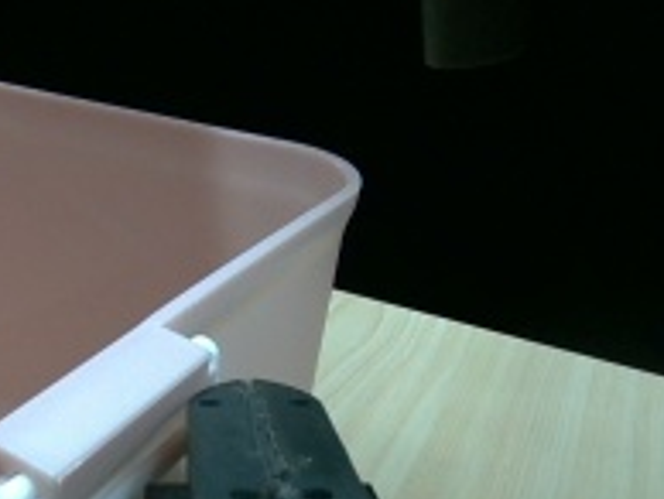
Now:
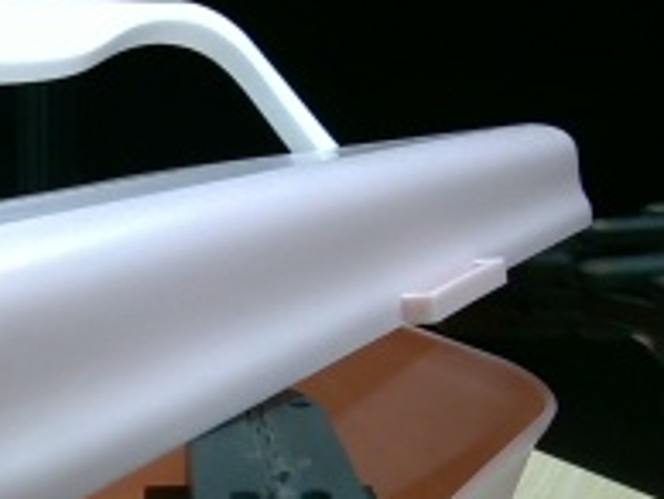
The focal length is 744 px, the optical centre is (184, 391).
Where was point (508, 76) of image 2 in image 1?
out of view
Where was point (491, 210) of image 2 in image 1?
out of view
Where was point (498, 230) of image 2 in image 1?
out of view
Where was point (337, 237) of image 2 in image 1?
out of view
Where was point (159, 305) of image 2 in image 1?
out of view
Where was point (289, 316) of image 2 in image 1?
out of view
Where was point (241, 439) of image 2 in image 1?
on the gripper
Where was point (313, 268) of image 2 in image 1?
out of view
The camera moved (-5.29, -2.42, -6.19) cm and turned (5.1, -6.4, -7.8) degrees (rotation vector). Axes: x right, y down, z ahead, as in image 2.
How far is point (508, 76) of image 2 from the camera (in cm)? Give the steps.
Match in image 1: out of view, so can't triangulate
Depth by eye ~ 78.5 cm
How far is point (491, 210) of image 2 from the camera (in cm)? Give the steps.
Match in image 1: out of view, so can't triangulate
Depth by eye ~ 17.1 cm
